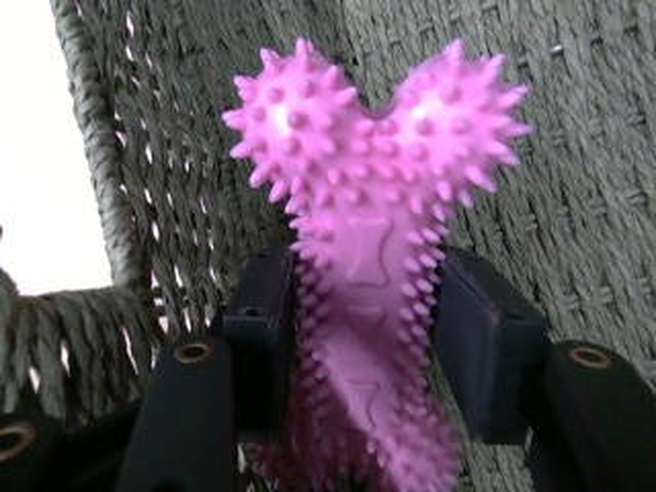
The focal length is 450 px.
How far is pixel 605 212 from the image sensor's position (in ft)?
0.455

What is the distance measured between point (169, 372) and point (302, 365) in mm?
31

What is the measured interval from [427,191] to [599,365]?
0.125 feet

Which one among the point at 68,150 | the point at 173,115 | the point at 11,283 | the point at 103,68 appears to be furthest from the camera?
the point at 68,150

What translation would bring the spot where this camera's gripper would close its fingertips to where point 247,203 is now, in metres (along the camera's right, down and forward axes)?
(-0.036, -0.021, 0.047)

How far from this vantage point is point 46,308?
0.071 meters

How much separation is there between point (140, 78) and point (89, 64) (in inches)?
0.95

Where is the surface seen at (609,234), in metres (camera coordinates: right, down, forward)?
(0.087, -0.003, 0.139)

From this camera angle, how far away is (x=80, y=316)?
0.077 metres

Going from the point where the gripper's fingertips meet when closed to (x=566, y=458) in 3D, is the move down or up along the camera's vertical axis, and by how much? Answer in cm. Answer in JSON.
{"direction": "down", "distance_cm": 2.2}

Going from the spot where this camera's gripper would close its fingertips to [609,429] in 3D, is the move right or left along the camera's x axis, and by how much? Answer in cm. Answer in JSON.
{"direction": "right", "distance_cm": 2.6}

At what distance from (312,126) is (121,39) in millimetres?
75

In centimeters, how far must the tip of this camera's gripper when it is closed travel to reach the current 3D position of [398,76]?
7.5

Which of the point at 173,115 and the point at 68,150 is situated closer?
the point at 173,115

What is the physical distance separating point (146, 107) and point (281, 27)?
2.48 inches

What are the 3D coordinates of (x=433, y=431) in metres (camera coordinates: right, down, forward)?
(0.020, 0.036, 0.087)

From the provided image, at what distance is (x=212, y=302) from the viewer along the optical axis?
0.117 m

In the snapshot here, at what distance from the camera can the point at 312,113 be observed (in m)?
0.078

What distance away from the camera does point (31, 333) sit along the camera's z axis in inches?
2.64

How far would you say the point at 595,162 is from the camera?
0.139 meters

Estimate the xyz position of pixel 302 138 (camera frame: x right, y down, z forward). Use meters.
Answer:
(-0.005, -0.019, 0.079)

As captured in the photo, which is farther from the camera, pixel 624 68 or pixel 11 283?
pixel 624 68

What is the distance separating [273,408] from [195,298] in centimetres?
4.5

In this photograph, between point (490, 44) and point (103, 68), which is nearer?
point (103, 68)

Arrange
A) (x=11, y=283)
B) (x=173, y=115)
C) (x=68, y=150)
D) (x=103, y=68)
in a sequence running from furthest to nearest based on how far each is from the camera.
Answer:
(x=68, y=150), (x=173, y=115), (x=103, y=68), (x=11, y=283)

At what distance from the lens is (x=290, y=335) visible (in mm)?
83

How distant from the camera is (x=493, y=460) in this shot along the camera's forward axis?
14.3 cm
